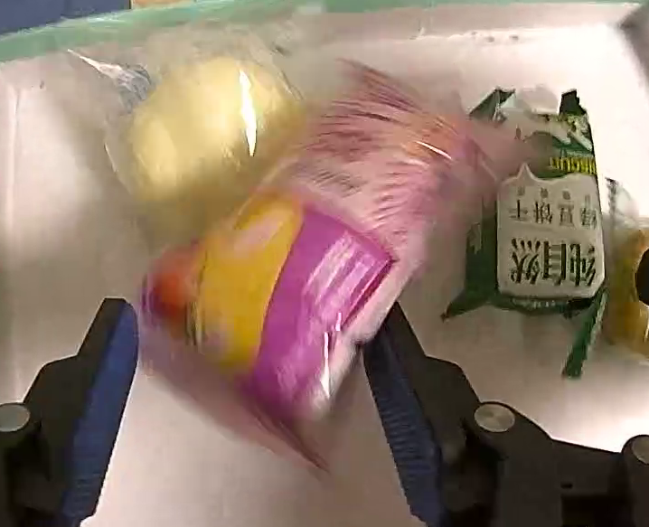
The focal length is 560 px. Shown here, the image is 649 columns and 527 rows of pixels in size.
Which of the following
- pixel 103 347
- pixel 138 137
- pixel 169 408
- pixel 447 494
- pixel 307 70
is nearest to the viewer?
pixel 447 494

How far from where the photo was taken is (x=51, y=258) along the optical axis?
0.549ft

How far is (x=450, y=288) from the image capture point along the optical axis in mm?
181

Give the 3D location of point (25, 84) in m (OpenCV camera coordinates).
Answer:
(-0.105, -0.061, 0.168)

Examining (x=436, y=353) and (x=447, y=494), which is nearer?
(x=447, y=494)

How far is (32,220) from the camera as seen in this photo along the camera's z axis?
0.554 feet

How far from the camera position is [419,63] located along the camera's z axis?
0.652 feet

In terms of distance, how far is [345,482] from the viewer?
6.50 inches

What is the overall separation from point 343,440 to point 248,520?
3.8 cm

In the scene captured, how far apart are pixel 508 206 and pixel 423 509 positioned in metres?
0.11

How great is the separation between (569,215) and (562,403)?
65 millimetres

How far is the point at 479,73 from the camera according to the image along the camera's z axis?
20.2 cm

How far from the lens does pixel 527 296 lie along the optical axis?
16.1 cm

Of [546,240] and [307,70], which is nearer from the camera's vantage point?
[546,240]

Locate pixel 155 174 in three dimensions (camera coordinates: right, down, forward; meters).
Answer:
(-0.045, -0.024, 0.143)

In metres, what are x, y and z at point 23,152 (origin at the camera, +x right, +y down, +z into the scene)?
(-0.105, -0.037, 0.172)

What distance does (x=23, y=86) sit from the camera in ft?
0.55

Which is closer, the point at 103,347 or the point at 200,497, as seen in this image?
the point at 103,347

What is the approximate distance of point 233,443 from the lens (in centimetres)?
16.4

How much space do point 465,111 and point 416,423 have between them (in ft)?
0.47

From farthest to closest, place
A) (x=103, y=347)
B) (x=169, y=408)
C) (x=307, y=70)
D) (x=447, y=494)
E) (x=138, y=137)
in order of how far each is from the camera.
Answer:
1. (x=307, y=70)
2. (x=169, y=408)
3. (x=138, y=137)
4. (x=103, y=347)
5. (x=447, y=494)

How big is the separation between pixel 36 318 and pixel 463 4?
188mm

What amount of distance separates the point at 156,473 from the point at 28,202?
10.0cm
